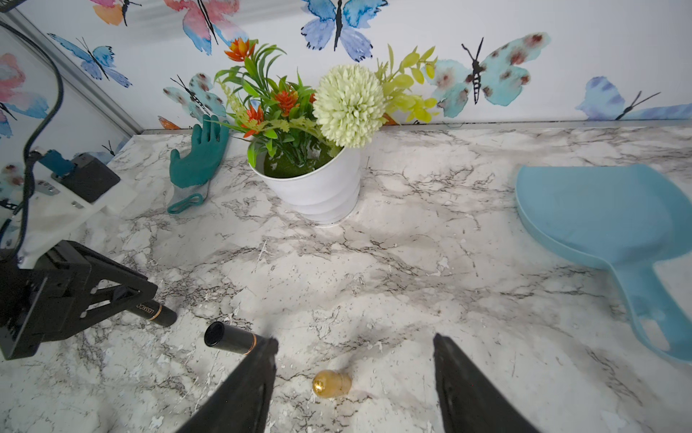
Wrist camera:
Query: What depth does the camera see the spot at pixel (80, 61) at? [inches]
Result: About 20.6 in
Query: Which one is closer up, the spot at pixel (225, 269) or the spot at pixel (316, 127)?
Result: The spot at pixel (316, 127)
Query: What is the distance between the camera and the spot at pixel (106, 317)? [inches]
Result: About 9.0 in
